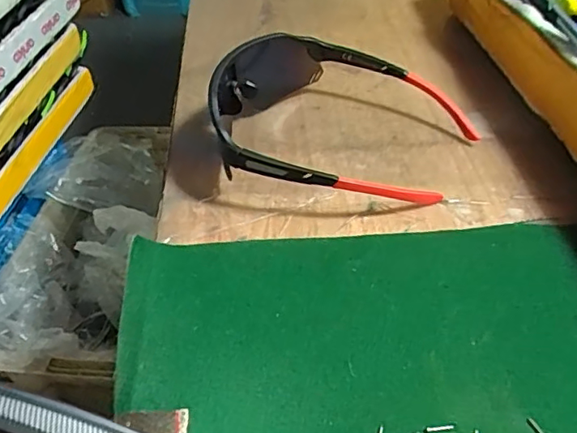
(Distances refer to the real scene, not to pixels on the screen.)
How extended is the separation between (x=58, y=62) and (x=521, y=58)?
86.5 cm

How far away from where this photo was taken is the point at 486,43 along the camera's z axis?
470mm

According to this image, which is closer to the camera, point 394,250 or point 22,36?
point 394,250

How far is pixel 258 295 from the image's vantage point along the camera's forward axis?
0.969ft

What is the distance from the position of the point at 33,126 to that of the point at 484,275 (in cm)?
87.1

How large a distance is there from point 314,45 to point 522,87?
0.164 m

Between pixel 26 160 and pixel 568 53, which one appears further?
pixel 26 160

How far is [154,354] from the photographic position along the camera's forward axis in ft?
0.883

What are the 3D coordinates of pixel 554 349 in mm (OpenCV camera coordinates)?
(130, 65, 266)

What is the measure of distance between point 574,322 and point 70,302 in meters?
0.902

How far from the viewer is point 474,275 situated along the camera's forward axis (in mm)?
302

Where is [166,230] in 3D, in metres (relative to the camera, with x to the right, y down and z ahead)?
(-0.075, 0.009, 0.338)

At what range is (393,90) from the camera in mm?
442

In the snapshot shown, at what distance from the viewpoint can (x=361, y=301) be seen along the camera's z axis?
0.960ft

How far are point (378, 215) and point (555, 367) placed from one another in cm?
13.1

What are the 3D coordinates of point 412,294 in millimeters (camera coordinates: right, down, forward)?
(67, 42, 295)

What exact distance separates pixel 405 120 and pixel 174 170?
0.177 meters

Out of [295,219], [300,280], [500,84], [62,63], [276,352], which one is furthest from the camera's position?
[62,63]

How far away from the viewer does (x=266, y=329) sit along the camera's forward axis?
0.280 m

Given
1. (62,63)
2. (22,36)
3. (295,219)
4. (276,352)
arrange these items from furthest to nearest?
1. (62,63)
2. (22,36)
3. (295,219)
4. (276,352)

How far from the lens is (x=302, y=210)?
1.142 feet

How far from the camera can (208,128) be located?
1.345 ft

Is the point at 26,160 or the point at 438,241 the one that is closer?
the point at 438,241
